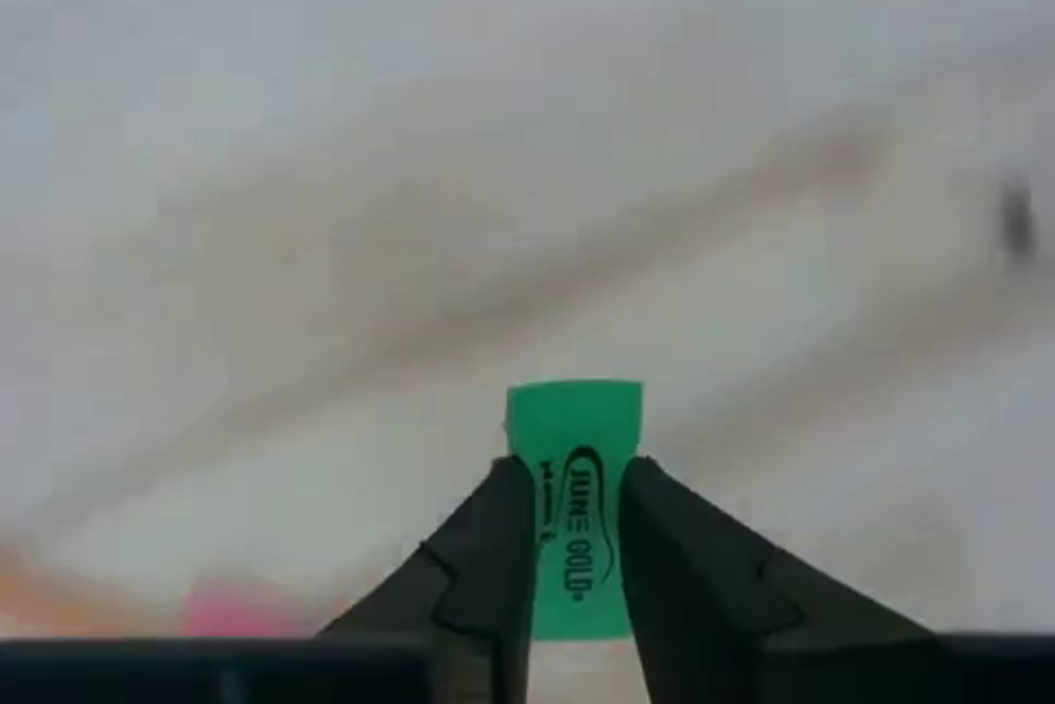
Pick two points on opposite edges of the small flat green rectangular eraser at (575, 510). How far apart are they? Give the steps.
True span ≈ 3.9 cm
Edges: (575, 381), (575, 639)
Span in pixels = 639 - 381 = 258 px
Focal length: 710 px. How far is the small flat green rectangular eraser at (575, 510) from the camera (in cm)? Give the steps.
Distance = focal length * true span / span in pixels = 710 * 3.9 / 258 = 10.7 cm
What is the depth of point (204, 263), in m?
0.149
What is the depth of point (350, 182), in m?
0.150
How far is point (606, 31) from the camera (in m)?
0.151
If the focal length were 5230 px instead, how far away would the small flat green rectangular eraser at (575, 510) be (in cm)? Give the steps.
Distance = focal length * true span / span in pixels = 5230 * 3.9 / 258 = 79.1 cm
